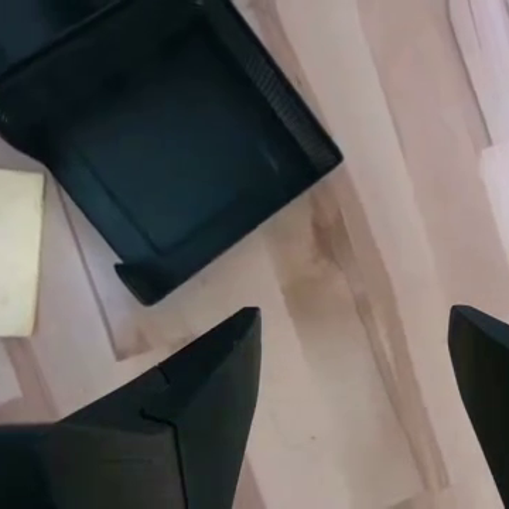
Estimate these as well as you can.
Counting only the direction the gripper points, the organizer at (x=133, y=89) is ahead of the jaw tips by 14.4 cm.
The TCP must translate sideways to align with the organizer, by 10.4 cm left.
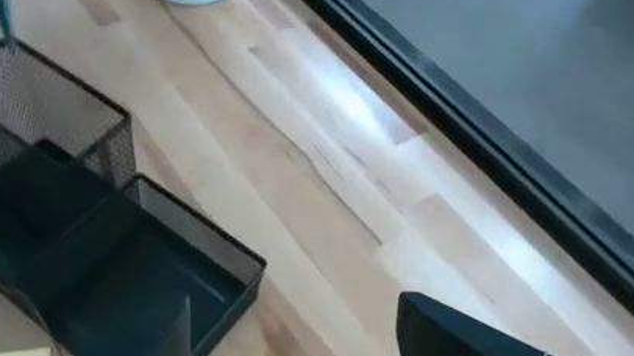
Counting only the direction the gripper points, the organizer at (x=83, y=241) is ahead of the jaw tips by 19.2 cm.
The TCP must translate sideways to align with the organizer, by 11.7 cm left.
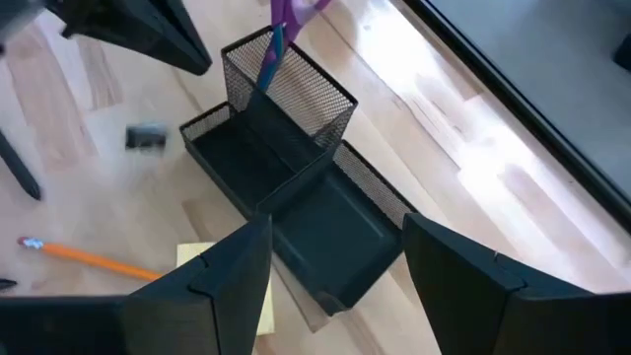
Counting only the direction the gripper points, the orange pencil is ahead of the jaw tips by 11.8 cm.
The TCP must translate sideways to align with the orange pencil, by 23.2 cm left.
